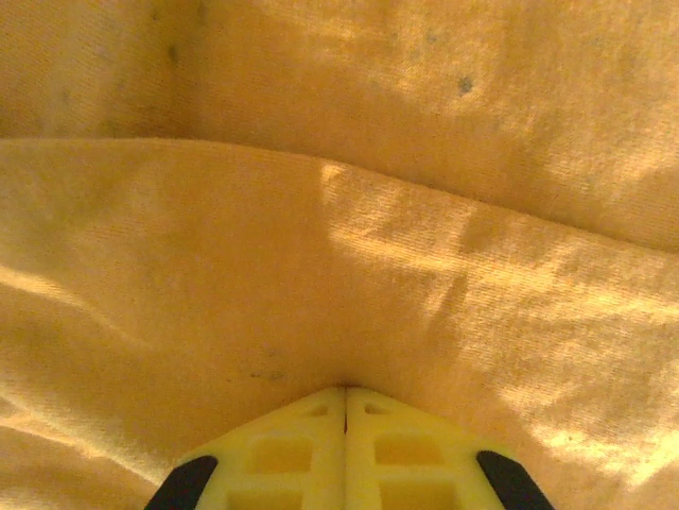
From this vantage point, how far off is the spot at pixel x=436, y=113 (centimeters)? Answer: It's roughly 7.4 cm from the lens.
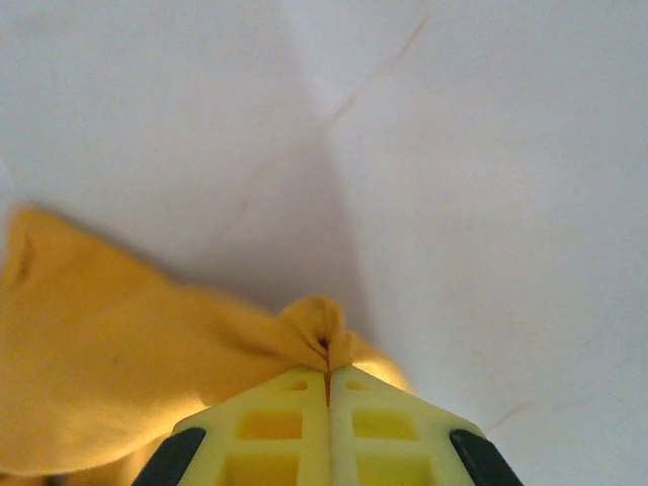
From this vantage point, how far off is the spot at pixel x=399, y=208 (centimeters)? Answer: It's roughly 17.7 cm from the lens.
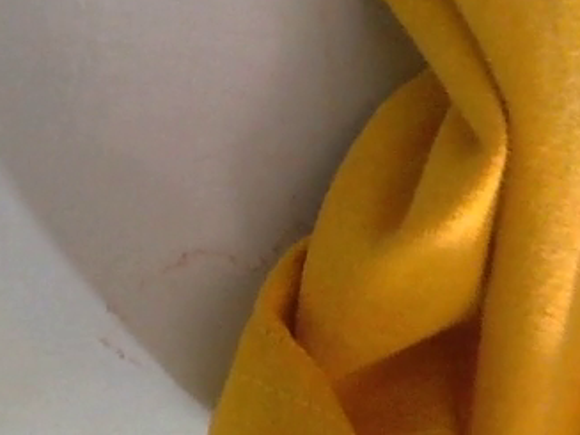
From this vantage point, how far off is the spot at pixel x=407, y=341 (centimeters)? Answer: It's roughly 9.8 cm from the lens.
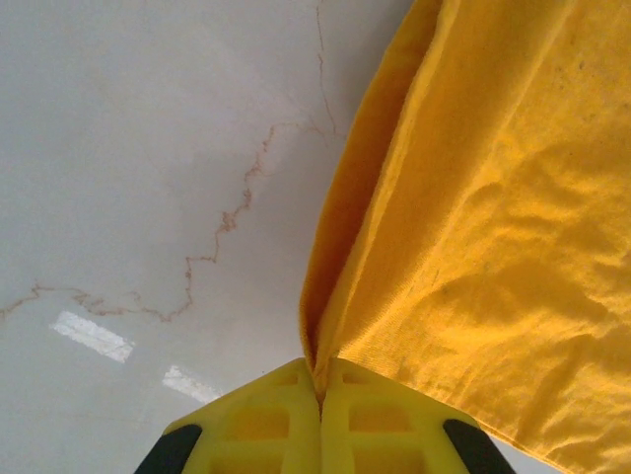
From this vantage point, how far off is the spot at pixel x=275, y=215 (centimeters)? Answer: It's roughly 15.3 cm from the lens.
